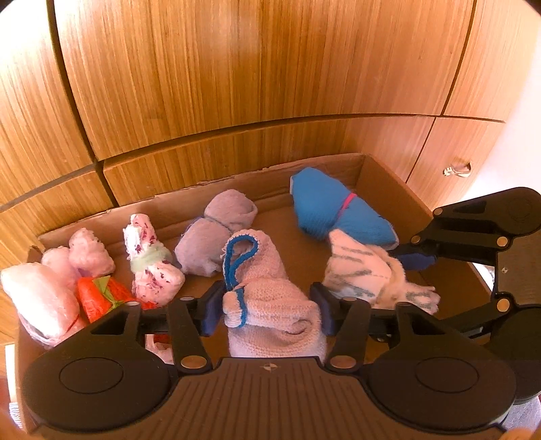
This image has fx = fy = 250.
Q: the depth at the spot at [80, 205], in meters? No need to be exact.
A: 0.15
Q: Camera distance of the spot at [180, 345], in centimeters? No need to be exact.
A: 7
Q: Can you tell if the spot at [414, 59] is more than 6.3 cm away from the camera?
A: Yes.
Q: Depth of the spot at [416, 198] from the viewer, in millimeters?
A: 195
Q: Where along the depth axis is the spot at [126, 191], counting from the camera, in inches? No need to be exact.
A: 7
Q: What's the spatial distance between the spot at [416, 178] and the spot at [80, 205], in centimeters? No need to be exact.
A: 41
